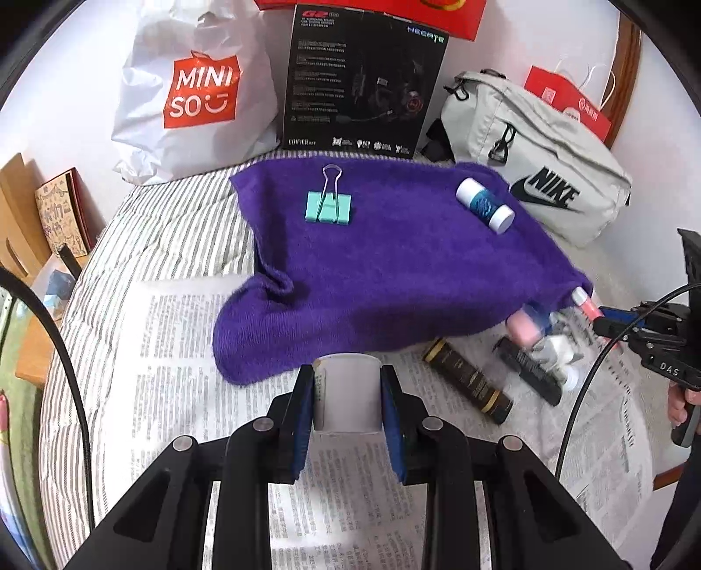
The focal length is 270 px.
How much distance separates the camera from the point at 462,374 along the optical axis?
0.167m

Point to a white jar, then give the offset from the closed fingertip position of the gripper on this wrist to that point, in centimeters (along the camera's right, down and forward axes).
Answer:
[346,394], offset (0.0, -0.1, -3.3)

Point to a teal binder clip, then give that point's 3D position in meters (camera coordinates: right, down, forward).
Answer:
(328, 207), at (-0.017, -0.091, 0.241)

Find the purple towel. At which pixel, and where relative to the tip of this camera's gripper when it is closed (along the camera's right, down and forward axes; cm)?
(394, 272), offset (4.0, -6.2, 9.0)

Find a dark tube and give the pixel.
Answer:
[466,379]

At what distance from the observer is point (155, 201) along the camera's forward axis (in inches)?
9.86

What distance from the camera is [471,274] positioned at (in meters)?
0.235

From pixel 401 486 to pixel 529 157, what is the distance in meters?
0.427

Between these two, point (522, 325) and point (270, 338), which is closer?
point (270, 338)

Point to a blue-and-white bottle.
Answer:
(485, 205)

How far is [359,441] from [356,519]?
0.048 m

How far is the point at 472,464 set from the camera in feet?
0.202

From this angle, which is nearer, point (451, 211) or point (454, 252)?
point (454, 252)

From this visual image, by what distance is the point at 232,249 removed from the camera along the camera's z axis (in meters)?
0.220

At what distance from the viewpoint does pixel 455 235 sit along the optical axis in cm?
26.8

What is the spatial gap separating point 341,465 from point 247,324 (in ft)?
0.311

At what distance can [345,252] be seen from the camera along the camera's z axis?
0.226 metres

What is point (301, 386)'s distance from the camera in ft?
0.318

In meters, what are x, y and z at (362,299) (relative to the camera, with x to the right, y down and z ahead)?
(0.012, -0.003, 0.199)

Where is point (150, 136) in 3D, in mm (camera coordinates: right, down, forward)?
(-234, -201, 209)

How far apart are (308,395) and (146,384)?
0.128 meters

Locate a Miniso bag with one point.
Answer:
[192, 92]
